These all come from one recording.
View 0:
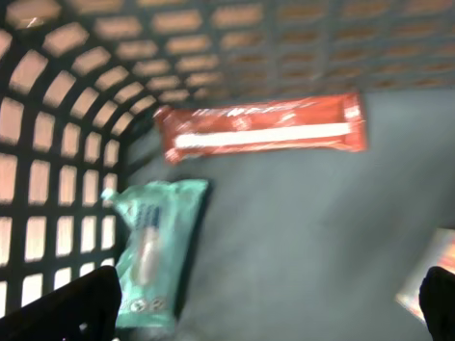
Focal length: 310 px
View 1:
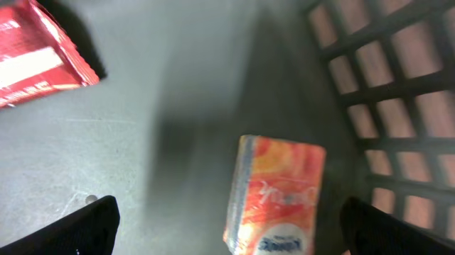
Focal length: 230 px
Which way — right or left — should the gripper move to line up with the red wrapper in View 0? Right
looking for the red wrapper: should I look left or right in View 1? Left
